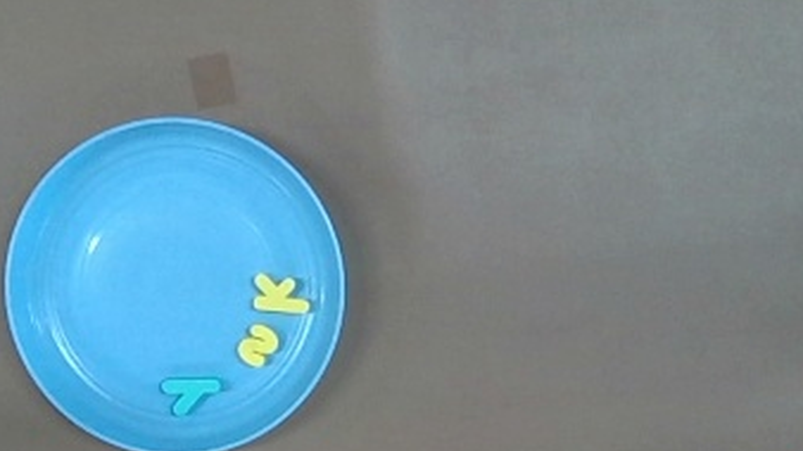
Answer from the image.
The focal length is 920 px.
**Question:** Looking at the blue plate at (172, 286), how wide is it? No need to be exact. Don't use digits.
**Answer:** twenty centimetres

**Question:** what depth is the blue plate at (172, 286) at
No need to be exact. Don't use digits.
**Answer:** fifty-five centimetres

